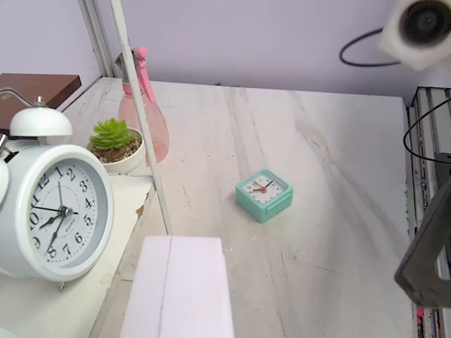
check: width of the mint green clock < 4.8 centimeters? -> no
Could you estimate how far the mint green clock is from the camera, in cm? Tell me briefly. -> Maybe 46.0 centimeters.
